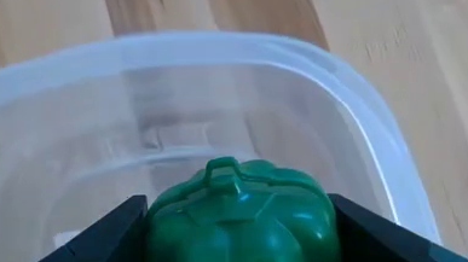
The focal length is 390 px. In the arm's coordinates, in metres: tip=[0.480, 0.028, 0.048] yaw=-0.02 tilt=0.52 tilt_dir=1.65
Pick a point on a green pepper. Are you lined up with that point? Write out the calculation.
Green pepper: pixel (242, 254)
Going straight down, the gripper lands at: (239, 214)
Gap right in the picture ≈ 0.000 m
Gap up in the picture ≈ -0.008 m
Picture right, in the arm's axes = (cos(yaw), sin(yaw)) = (cos(-0.02), sin(-0.02)) = (1.000, -0.020)
Picture up, in the arm's axes = (-sin(yaw), cos(yaw)) = (0.020, 1.000)
Move = gap right · picture right + gap up · picture up = 0.000 · (1.000, -0.020) + (-0.008) · (0.020, 1.000) = (0.000, -0.008) m
Goal = tip + move = (0.480, 0.028) + (0.000, -0.008) = (0.480, 0.020) m
Length of the move = √(0.000² + (-0.008)²) = 0.008 m
Lined up (within 0.02 m)? 0.008 < 0.02, so yes
